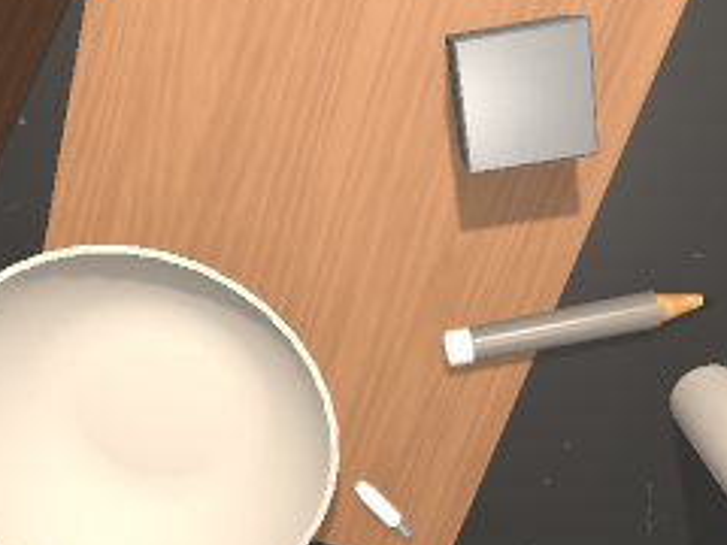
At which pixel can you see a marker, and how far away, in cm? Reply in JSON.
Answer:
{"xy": [567, 325], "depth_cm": 34.8}

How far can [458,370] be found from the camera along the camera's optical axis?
14.65 inches

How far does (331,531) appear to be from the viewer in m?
0.400

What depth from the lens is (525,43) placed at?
28.6cm

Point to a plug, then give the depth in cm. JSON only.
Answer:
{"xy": [383, 507], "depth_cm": 38.5}

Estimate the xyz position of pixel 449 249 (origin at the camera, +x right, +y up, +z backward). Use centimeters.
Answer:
(3.7, 0.9, -35.5)

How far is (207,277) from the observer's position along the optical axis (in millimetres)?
323

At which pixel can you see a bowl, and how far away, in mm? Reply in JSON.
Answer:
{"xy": [131, 428], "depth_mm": 382}

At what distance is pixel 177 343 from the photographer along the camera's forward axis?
0.368 m

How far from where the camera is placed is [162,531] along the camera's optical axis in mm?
387

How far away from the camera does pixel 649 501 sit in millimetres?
390

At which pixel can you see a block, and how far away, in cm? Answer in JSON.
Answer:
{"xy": [522, 92], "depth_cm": 29.0}

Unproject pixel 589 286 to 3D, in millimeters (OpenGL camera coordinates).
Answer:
(97, -7, -359)

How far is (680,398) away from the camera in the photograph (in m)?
0.362
